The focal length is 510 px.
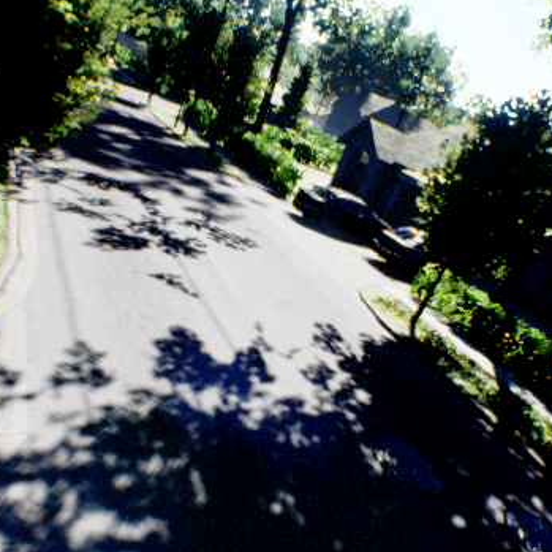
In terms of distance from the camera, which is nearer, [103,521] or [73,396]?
[103,521]

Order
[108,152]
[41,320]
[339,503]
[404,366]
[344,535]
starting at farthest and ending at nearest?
1. [108,152]
2. [404,366]
3. [41,320]
4. [339,503]
5. [344,535]

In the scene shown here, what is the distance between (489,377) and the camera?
12597mm

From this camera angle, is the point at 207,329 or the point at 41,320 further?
the point at 207,329

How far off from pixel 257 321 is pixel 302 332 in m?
1.10

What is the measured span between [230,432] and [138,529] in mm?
2088

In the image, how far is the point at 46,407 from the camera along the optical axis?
5731mm

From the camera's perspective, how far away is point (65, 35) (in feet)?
26.1

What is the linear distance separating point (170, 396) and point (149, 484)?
5.58 ft

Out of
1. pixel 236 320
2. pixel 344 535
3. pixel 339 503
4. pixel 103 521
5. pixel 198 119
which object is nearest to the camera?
pixel 103 521

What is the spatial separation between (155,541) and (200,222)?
11.6m

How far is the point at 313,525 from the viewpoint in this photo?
5689 millimetres

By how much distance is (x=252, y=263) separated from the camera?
13773mm

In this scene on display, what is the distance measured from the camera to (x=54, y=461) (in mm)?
5071

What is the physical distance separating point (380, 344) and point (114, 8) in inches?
339

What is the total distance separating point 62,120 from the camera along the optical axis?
830 cm

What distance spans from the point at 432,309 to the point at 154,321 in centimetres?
1071

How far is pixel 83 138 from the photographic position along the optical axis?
65.1ft

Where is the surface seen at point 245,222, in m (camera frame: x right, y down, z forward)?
(-1.06, -1.83, 17.71)

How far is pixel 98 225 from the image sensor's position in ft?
39.1

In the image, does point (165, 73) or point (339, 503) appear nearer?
point (339, 503)

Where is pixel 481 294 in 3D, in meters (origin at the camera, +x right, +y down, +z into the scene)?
(6.49, 0.64, 16.10)

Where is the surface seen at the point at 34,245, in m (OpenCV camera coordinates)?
(-4.60, -0.55, 9.58)
